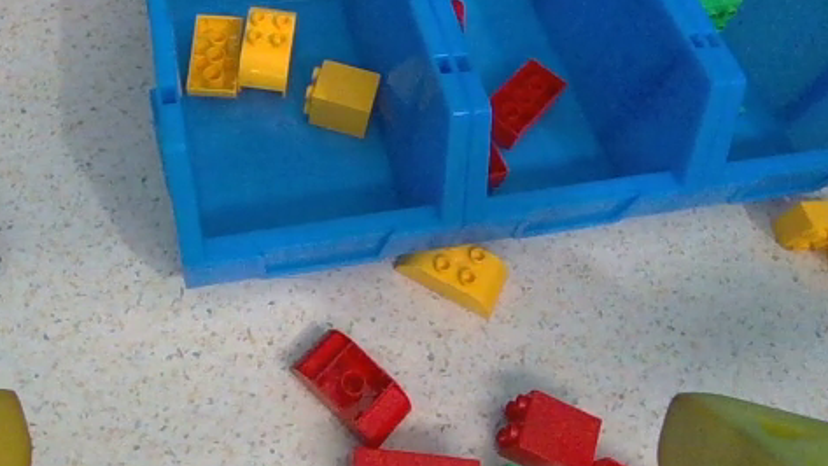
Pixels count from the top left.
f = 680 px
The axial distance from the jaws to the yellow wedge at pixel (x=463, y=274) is 26.3 centimetres.
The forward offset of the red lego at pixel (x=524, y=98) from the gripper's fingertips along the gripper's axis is 37.6 centimetres.
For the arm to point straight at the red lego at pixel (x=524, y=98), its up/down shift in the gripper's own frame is 9.0 centimetres down.
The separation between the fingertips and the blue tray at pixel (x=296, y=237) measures 26.7 centimetres.
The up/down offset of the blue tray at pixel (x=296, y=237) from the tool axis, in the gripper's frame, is 11.8 centimetres down.
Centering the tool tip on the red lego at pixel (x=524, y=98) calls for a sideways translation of 12.4 centimetres right.
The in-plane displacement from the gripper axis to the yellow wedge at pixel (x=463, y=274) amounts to 7.1 centimetres right and 15.7 centimetres down.
